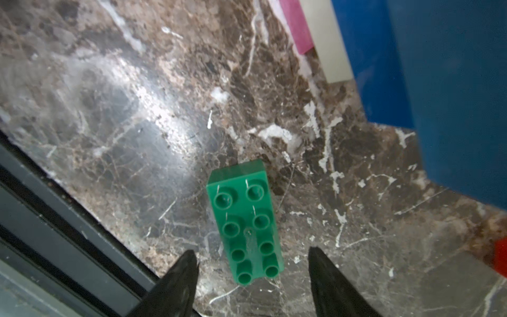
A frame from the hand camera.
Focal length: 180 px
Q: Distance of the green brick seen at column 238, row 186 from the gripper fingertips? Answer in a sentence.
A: The separation between the fingertips and the green brick measures 3.8 cm.
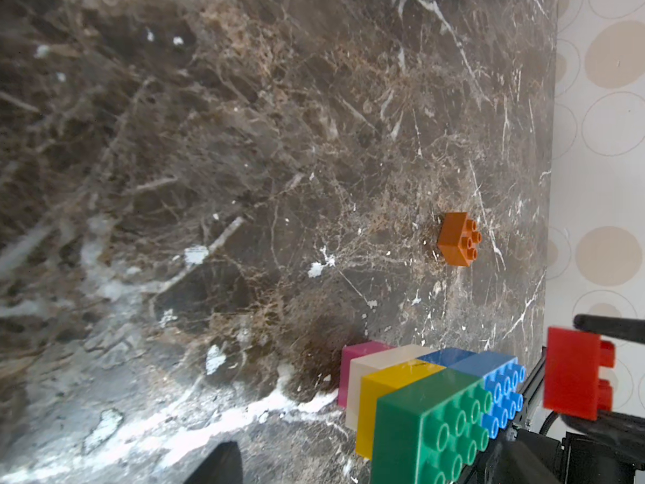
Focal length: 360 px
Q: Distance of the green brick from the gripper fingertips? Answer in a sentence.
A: The separation between the fingertips and the green brick measures 3.9 cm.
